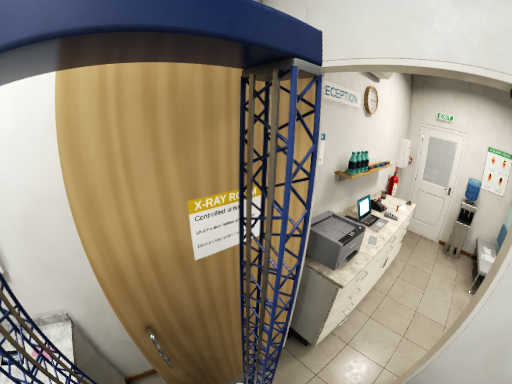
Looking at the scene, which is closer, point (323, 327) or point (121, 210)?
point (121, 210)

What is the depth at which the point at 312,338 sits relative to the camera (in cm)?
143.8

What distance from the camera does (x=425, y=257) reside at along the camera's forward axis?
8.465ft

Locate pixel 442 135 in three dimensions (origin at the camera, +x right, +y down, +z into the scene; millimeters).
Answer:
(3212, -973, 2581)

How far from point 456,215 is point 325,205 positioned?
9.602 feet

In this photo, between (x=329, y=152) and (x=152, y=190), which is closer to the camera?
(x=152, y=190)

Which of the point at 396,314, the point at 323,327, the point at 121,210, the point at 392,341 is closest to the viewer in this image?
the point at 121,210

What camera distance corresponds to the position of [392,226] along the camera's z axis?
5.966ft

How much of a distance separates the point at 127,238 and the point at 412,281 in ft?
10.356

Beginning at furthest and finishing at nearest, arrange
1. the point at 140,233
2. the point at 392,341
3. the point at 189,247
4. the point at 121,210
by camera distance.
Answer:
the point at 392,341, the point at 189,247, the point at 140,233, the point at 121,210

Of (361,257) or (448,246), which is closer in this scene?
(361,257)

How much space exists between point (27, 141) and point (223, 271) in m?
0.932

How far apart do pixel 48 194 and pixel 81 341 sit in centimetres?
83.4

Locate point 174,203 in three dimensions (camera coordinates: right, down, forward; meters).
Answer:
(-0.212, 0.030, 0.526)

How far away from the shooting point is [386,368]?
115.4 centimetres

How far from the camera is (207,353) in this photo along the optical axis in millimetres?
808

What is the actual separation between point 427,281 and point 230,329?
2.843 m

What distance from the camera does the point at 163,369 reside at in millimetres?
654

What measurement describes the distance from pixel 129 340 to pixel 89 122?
1.353 m

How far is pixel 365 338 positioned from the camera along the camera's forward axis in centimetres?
151.8

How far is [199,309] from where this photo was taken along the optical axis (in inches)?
27.21

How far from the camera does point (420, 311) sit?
5.458ft

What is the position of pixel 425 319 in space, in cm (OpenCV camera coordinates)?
(189.9, 142.8, 153.9)
